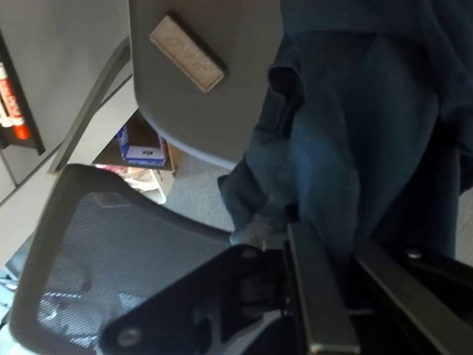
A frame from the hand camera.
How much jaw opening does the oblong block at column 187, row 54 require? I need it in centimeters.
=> 6.0
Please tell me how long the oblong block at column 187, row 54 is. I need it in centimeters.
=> 12.9
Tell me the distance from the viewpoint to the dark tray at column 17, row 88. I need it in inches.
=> 20.7
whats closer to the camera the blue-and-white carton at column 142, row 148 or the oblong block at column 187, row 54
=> oblong block
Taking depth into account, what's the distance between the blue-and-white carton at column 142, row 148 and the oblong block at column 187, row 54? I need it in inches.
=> 38.5
